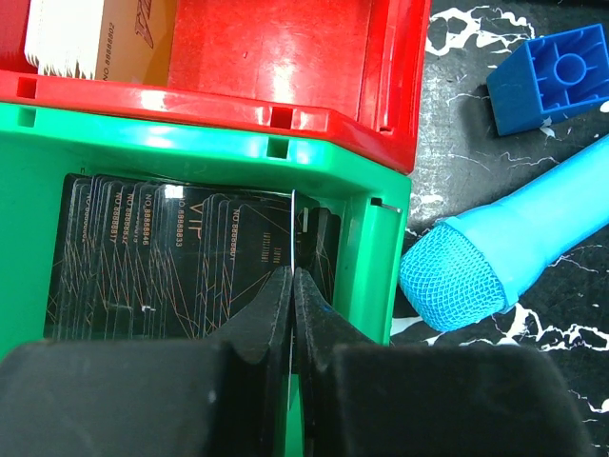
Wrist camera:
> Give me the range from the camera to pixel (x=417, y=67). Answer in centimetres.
16.5 cm
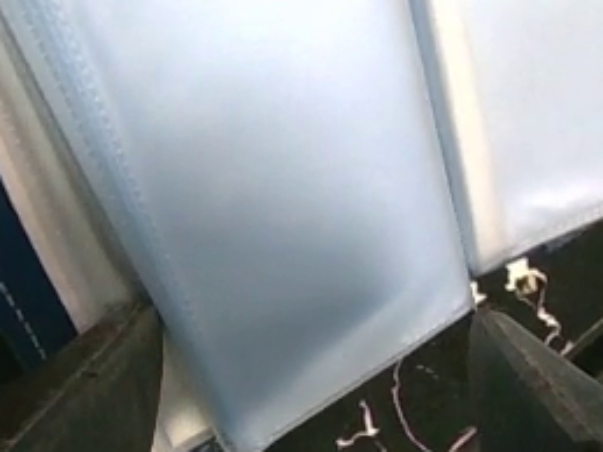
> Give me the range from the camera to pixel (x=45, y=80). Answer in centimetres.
12.3 cm
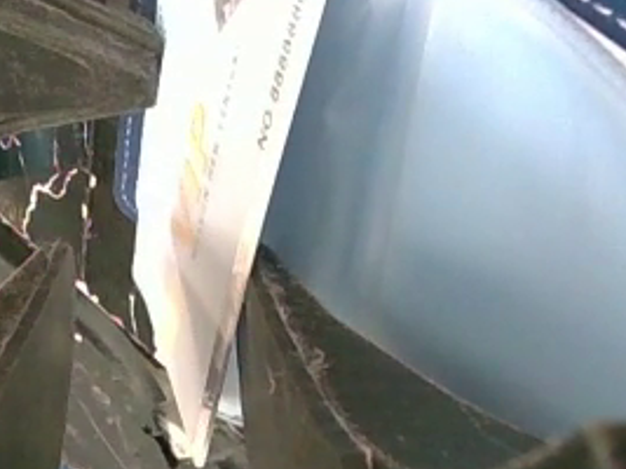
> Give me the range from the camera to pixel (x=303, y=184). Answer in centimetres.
14.3 cm
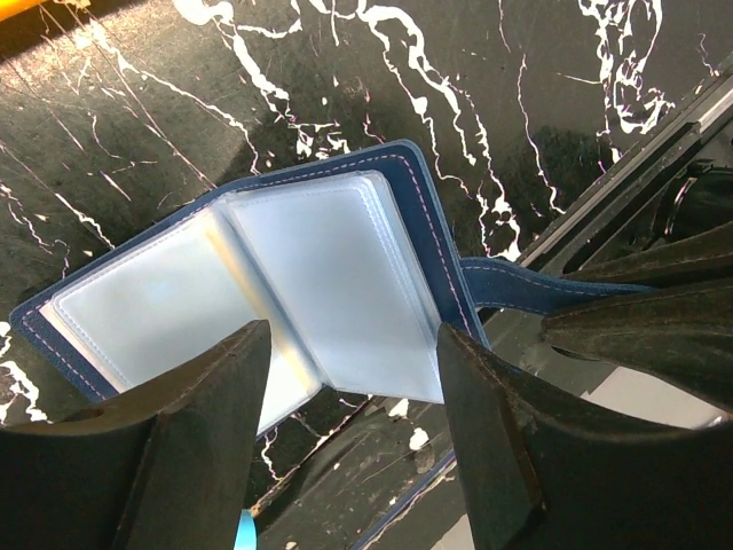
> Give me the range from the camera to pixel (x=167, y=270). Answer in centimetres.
15.6 cm
